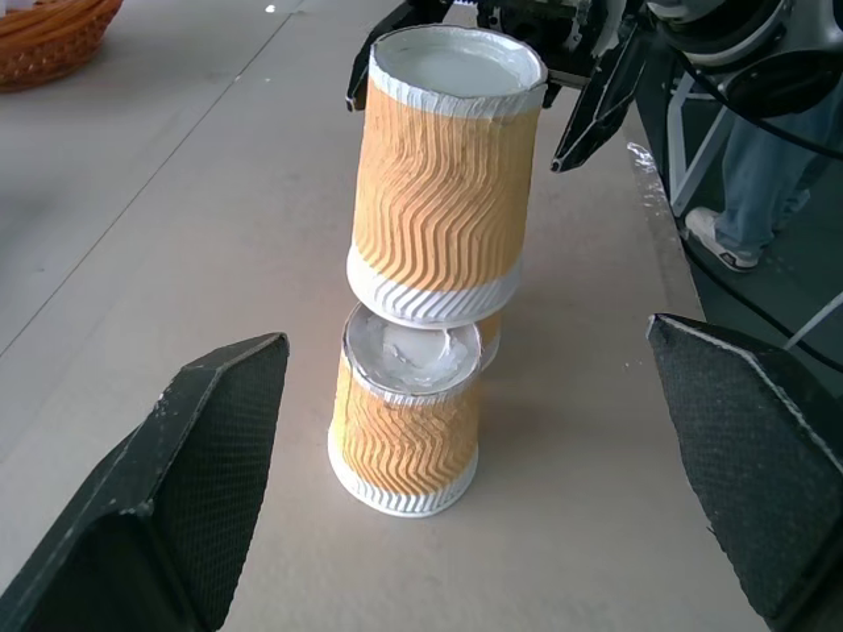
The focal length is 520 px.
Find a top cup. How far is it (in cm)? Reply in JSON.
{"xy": [455, 98], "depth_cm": 13.5}
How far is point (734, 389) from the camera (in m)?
0.074
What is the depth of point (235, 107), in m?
0.444
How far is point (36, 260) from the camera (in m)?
0.314
